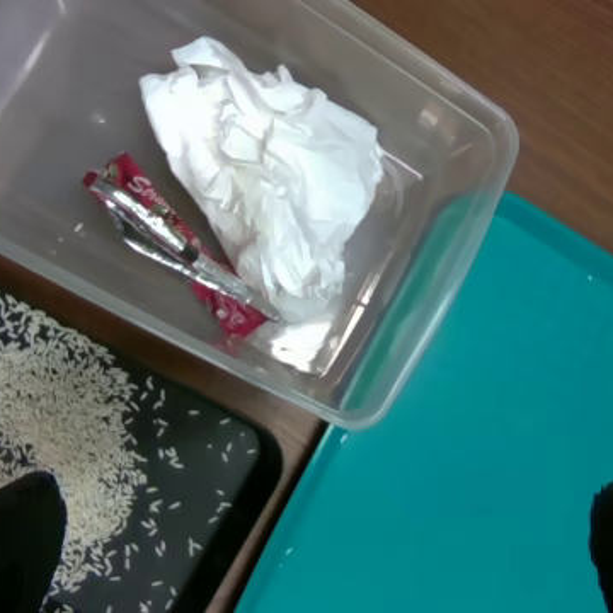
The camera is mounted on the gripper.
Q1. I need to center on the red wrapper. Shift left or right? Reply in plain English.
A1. That's left.

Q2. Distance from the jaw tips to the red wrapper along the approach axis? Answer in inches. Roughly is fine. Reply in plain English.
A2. Looks like 9 inches.

